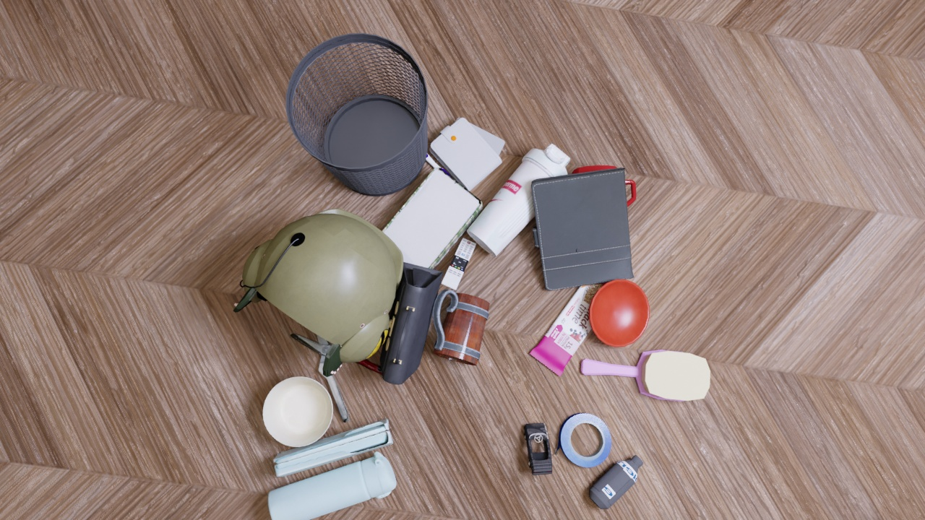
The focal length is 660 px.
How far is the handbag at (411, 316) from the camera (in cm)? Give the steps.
Opposite edges: (424, 267), (393, 384)
Real size ≈ 19.6 cm
Size in the image = √((424 − 393)² + (384 − 267)²) = 121 px
Depth = focal length × real size / size in the image = 660 × 19.6 / 121 = 106.9 cm
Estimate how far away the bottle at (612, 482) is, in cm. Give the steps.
Opposite edges: (594, 502), (639, 457)
Real size ≈ 11.1 cm
Size in the image = √((639 − 594)² + (502 − 457)²) = 64 px
Depth = focal length × real size / size in the image = 660 × 11.1 / 64 = 114.5 cm
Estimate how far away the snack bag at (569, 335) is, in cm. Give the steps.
Opposite edges: (601, 285), (542, 364)
Real size ≈ 18.1 cm
Size in the image = √((601 − 542)² + (364 − 285)²) = 99 px
Depth = focal length × real size / size in the image = 660 × 18.1 / 99 = 120.7 cm
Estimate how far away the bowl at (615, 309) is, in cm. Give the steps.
Opposite edges: (619, 279), (619, 347)
Real size ≈ 12.3 cm
Size in the image = 347 − 279 = 68 px
Depth = focal length × real size / size in the image = 660 × 12.3 / 68 = 119.4 cm
